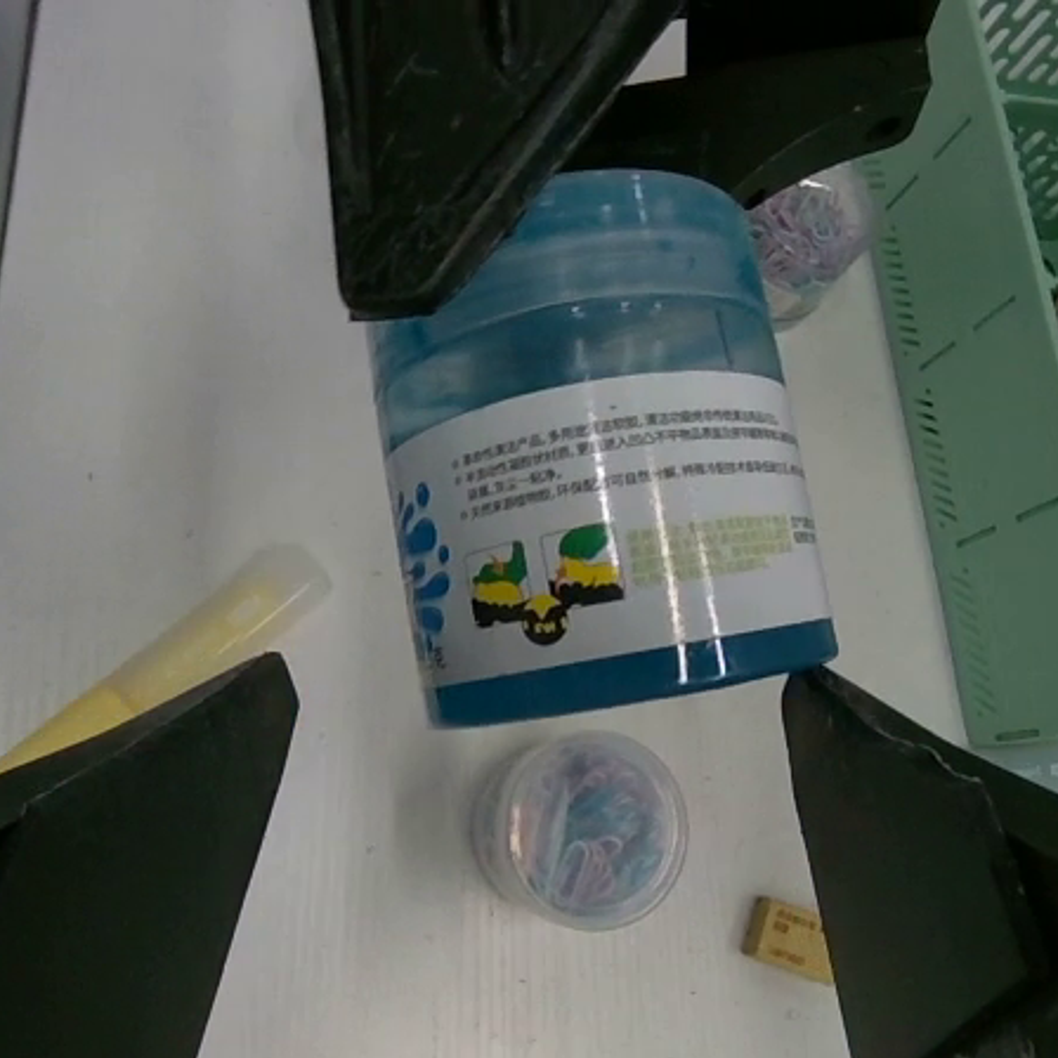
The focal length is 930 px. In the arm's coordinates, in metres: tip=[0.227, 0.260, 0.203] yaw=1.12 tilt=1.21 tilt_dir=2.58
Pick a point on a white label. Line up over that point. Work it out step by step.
White label: at (598, 473)
Spot straight below the gripper: (535, 683)
Error right in the image ≈ -0.002 m
Error up in the image ≈ 0.019 m
Image right, in the arm's axes = (cos(yaw), sin(yaw)) = (cos(1.12), sin(1.12)) = (0.436, 0.900)
Image up, in the arm's axes = (-sin(yaw), cos(yaw)) = (-0.900, 0.436)
Move = error right × image right + error up × image up = -0.002 × (0.436, 0.900) + 0.019 × (-0.900, 0.436) = (-0.018, 0.006) m
New position = tip + move = (0.227, 0.260) + (-0.018, 0.006) = (0.209, 0.266) m
Distance to move = √((-0.018)² + 0.006²) = 0.019 m
Lined up to begin with (within 0.02 m)? 0.019 < 0.02, so yes
